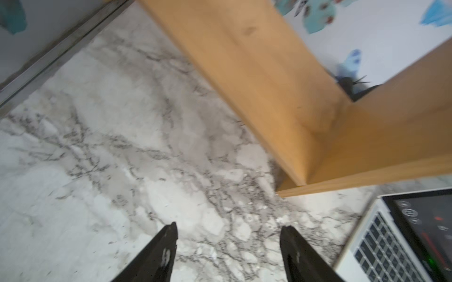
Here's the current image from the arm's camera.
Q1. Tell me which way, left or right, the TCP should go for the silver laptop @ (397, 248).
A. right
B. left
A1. A. right

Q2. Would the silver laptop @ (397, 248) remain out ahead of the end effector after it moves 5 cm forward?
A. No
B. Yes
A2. B. Yes

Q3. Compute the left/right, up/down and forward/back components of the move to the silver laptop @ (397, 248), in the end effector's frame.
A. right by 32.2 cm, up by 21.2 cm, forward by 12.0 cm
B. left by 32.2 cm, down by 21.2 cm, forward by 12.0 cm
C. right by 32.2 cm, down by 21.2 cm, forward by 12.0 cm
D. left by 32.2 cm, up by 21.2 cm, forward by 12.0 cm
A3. C. right by 32.2 cm, down by 21.2 cm, forward by 12.0 cm

